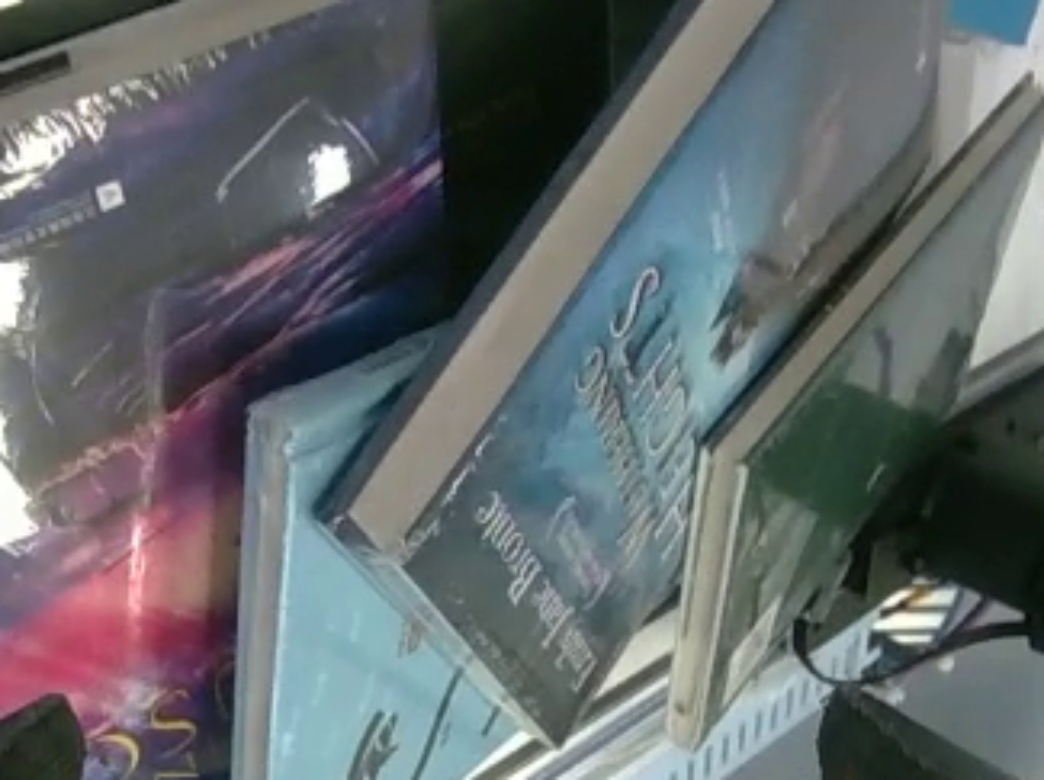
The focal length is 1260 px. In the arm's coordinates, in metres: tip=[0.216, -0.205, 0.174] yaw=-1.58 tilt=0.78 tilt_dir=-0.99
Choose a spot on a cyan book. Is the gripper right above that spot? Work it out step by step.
Cyan book: pixel (518, 502)
Where the gripper would land: (60, 454)
Gap right in the image ≈ 0.079 m
Gap up in the image ≈ -0.021 m
Image right, in the arm's axes = (cos(yaw), sin(yaw)) = (cos(-1.58), sin(-1.58)) = (-0.009, -1.000)
Image up, in the arm's axes = (-sin(yaw), cos(yaw)) = (1.000, -0.009)
Move = gap right × image right + gap up × image up = 0.079 × (-0.009, -1.000) + (-0.021) × (1.000, -0.009) = (-0.022, -0.079) m
Target = tip + move = (0.216, -0.205) + (-0.022, -0.079) = (0.194, -0.284) m
Length of the move = √((-0.022)² + (-0.079)²) = 0.082 m
Lined up (within 0.02 m)? 0.082 ≥ 0.02, so no
